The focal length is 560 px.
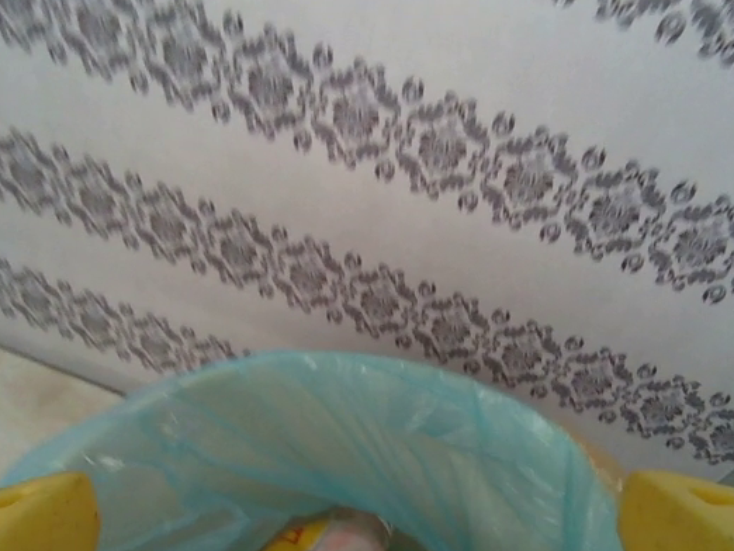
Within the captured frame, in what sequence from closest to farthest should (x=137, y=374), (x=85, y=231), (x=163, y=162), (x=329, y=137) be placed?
(x=329, y=137) < (x=163, y=162) < (x=85, y=231) < (x=137, y=374)

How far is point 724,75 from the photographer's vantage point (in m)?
0.31

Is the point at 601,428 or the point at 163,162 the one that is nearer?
the point at 163,162

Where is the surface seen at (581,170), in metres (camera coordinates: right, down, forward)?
(0.135, -0.066, 0.352)

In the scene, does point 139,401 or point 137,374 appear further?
point 137,374

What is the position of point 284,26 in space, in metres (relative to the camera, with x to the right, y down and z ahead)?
(-0.050, -0.152, 0.339)

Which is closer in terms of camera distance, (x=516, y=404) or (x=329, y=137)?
(x=516, y=404)

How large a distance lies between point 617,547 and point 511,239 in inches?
8.26

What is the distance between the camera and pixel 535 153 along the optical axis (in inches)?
13.86

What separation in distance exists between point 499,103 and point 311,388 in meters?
0.21

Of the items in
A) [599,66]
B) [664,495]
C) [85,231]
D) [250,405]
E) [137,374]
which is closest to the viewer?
[664,495]

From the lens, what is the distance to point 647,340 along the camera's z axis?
40.7cm

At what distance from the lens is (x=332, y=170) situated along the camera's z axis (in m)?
0.38

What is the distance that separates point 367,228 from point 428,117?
0.09m

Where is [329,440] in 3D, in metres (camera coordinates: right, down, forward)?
(-0.016, 0.073, 0.241)

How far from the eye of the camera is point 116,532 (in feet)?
0.55

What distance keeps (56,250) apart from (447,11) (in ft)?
1.21

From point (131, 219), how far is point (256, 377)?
277mm

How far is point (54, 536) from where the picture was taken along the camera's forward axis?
7.9 centimetres

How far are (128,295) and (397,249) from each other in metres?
0.25

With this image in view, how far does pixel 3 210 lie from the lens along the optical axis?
0.46 metres

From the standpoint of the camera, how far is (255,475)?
0.725ft

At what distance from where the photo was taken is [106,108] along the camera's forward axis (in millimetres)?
390
